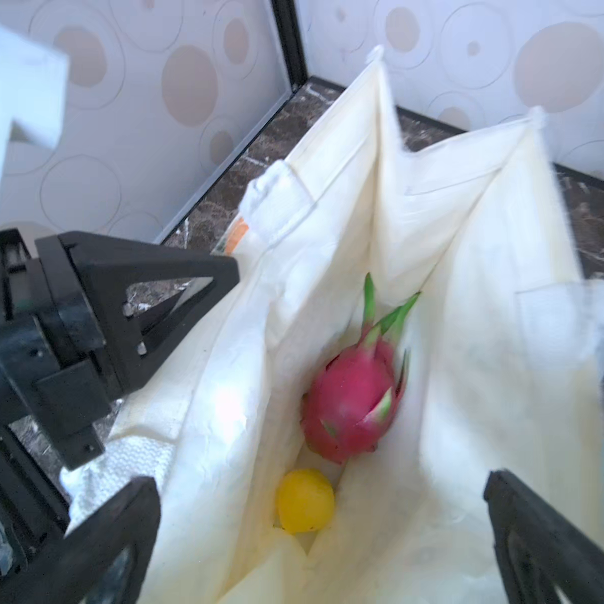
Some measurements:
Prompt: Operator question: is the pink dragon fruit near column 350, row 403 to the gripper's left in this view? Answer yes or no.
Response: no

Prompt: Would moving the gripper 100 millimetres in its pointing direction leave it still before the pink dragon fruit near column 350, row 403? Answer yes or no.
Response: yes

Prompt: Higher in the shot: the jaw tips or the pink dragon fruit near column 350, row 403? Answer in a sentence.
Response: In the shot, the pink dragon fruit near column 350, row 403 appears higher than the jaw tips.

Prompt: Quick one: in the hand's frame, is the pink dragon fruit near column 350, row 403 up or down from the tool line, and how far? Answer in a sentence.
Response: In gripper coordinates, the vertical correction needed to align with the pink dragon fruit near column 350, row 403 is 13.7 centimetres down.

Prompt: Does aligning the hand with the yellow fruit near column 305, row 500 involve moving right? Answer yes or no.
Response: no

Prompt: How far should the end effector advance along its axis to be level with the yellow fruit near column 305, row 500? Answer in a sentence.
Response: The yellow fruit near column 305, row 500 lies ahead of the gripper tips, along the gripper axis, by 15.0 centimetres.

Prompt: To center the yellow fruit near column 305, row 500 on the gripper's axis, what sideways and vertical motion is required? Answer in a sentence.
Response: In the end effector's frame, pointing the fingers straight at the yellow fruit near column 305, row 500 calls for a shift of 1.5 centimetres left and 22.4 centimetres down.

